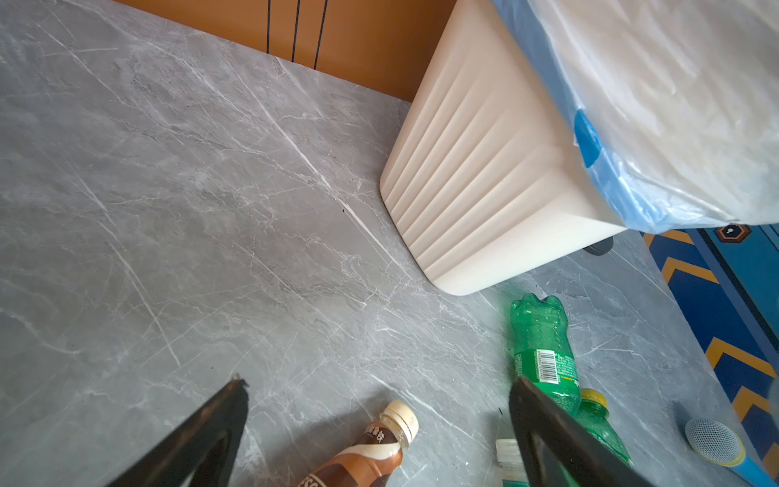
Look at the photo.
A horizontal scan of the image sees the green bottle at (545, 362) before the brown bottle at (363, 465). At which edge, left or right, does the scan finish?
Left.

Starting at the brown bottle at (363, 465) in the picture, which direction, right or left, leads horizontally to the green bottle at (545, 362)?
Right.

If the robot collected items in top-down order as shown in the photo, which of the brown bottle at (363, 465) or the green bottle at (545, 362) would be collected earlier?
The green bottle.

